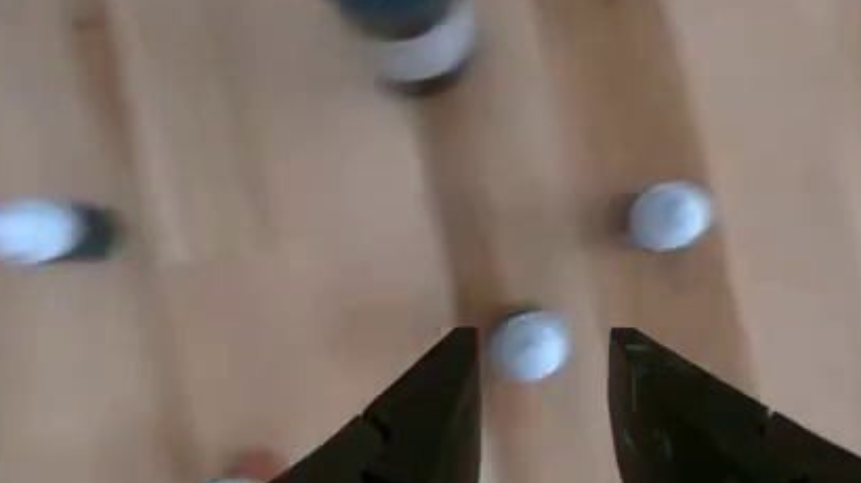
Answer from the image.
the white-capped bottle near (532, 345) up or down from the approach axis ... down
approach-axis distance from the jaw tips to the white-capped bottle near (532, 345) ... 6 centimeters
